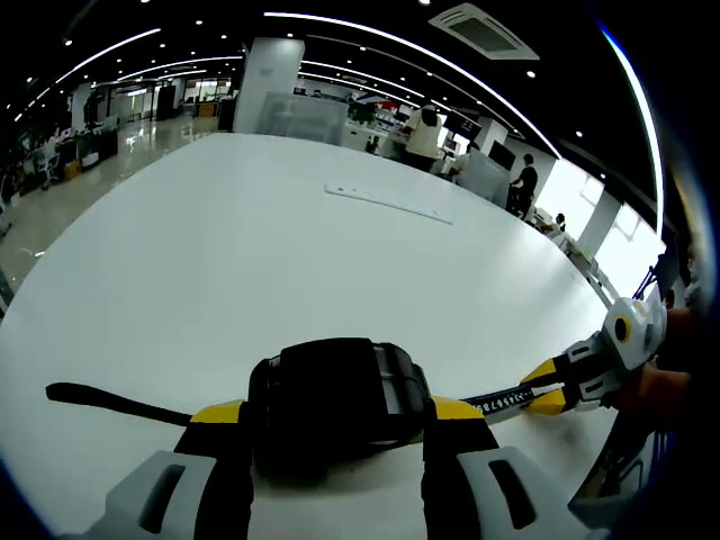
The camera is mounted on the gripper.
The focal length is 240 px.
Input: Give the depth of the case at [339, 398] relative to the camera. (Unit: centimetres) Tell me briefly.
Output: From the viewpoint of this photo, the case at [339, 398] is 7.2 centimetres away.
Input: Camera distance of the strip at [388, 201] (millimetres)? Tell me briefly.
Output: The strip at [388, 201] has a depth from the camera of 453 millimetres.
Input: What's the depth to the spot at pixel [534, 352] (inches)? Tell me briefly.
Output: The camera sees the spot at pixel [534, 352] at a depth of 9.5 inches.
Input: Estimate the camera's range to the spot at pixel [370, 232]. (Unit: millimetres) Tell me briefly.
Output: The depth of the spot at pixel [370, 232] is 334 millimetres.
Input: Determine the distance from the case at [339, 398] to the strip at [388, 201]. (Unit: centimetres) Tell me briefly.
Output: The distance of the case at [339, 398] from the strip at [388, 201] is about 43.9 centimetres.
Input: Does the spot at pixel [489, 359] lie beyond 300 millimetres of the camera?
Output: No
